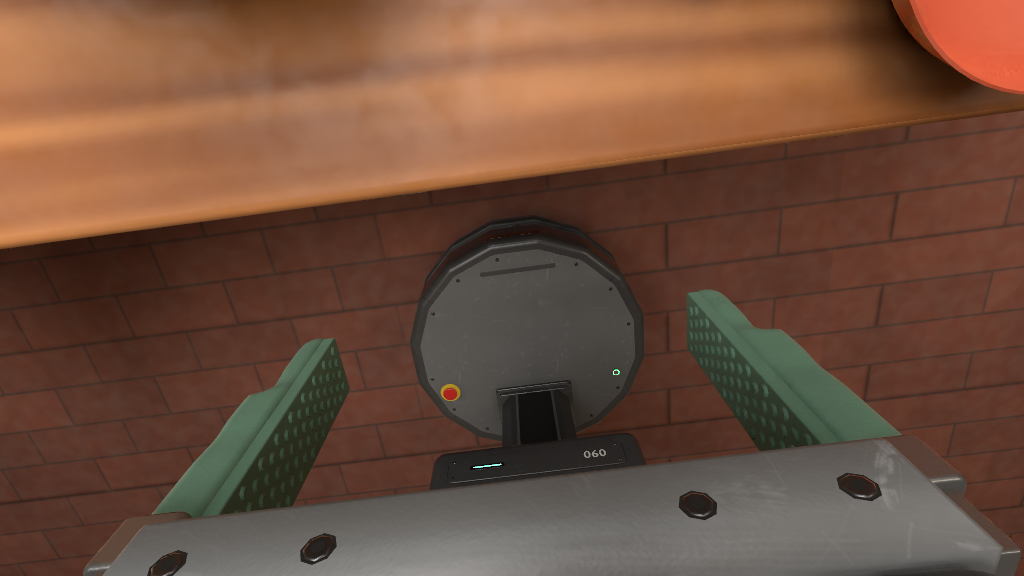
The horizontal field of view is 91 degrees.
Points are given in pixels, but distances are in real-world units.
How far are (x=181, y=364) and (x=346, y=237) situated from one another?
64.4 centimetres

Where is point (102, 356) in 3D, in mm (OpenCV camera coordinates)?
(-1172, 196, 1448)

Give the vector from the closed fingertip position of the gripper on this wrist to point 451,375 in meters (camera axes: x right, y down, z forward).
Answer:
(-0.144, 0.191, 1.041)

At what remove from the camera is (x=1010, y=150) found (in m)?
1.276

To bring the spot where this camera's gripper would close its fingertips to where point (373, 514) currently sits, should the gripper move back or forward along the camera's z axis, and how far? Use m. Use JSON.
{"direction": "back", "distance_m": 0.091}

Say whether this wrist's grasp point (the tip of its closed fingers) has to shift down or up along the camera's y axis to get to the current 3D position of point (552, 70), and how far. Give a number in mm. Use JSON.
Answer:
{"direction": "up", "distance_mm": 147}

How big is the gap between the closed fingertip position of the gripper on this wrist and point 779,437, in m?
0.081

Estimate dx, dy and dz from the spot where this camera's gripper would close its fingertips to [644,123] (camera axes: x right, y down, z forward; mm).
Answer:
(82, -119, 151)

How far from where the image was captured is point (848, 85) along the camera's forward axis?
0.308m

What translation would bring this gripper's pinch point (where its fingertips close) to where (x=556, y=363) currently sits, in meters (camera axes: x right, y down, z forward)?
(0.105, 0.161, 1.034)

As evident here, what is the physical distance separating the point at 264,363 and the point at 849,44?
1528 mm

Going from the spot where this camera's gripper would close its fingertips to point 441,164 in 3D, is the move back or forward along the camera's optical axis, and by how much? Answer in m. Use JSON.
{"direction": "forward", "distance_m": 0.158}

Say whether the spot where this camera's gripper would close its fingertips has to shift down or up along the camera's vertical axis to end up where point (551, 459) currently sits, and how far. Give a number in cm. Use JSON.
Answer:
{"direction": "down", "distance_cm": 18.6}

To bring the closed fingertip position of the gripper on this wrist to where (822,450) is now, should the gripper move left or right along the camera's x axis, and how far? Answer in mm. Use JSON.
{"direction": "right", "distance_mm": 44}

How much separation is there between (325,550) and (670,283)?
140.8cm

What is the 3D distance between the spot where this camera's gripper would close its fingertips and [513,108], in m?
0.194

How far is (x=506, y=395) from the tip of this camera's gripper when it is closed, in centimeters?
106.9

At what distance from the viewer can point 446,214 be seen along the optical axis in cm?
131.0

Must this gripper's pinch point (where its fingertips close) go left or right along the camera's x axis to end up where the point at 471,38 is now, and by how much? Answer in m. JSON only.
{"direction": "left", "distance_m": 0.024}

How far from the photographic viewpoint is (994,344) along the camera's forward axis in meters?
1.491
